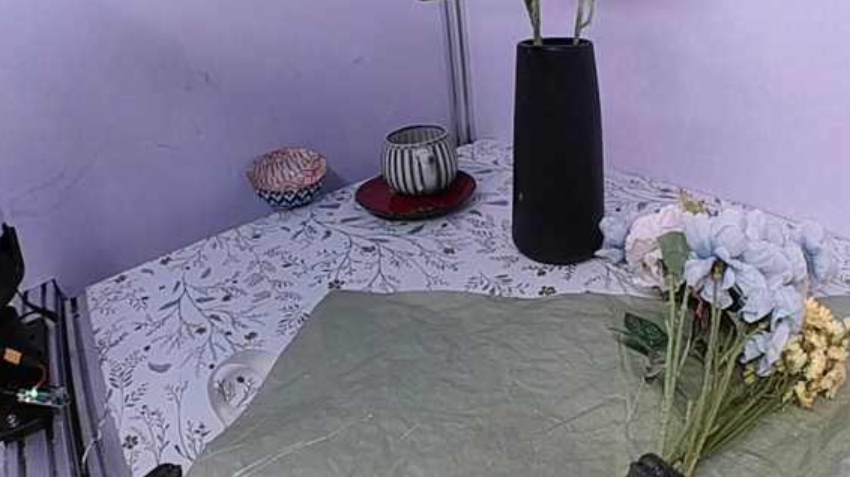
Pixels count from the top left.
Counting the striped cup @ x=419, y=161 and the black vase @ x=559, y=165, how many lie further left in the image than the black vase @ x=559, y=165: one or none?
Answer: one
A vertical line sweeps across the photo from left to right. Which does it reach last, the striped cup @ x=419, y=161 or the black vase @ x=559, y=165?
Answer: the black vase
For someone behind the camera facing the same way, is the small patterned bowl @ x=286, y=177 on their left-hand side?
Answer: yes
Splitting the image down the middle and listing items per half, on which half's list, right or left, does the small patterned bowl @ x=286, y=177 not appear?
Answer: right
